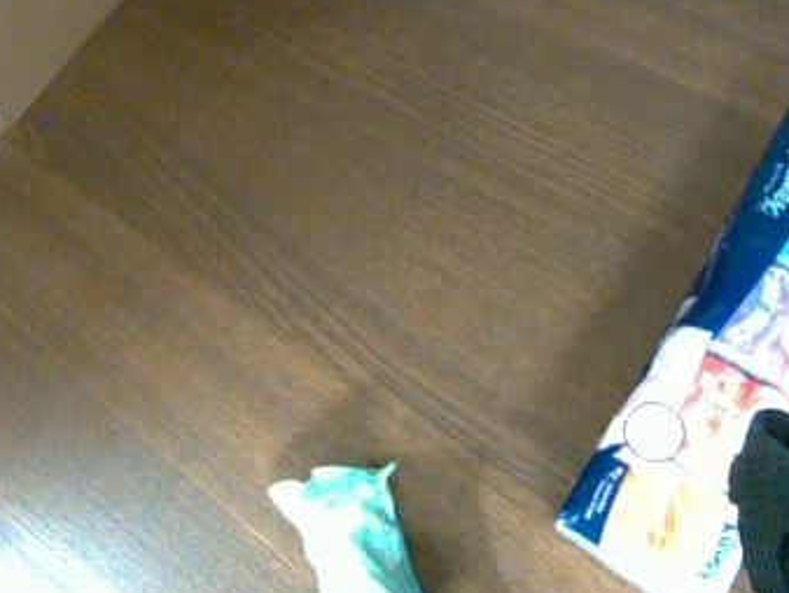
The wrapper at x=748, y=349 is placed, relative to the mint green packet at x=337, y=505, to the right in this shot.
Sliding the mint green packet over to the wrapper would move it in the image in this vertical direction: up.
